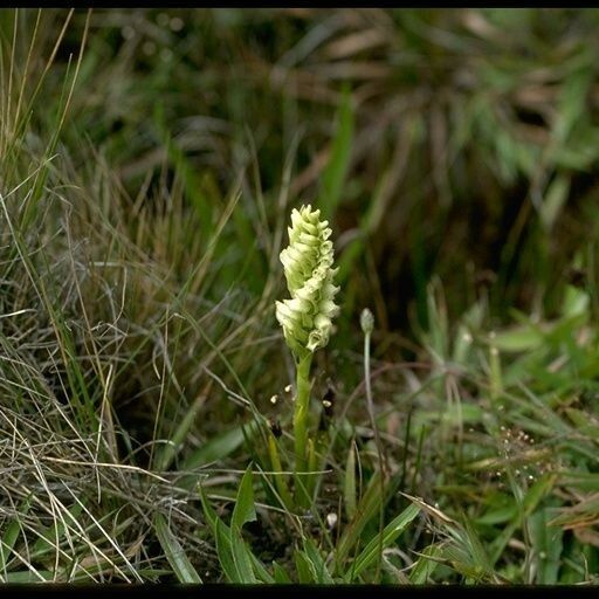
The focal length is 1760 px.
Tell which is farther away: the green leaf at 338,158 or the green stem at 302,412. The green leaf is the more distant one.
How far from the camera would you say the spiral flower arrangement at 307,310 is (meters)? Depth: 0.775 meters.
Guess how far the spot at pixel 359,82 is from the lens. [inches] Around 52.5 inches.
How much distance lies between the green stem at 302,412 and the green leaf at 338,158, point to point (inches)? That's roughly 14.7 inches.
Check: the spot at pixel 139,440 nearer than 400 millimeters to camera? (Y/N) N.
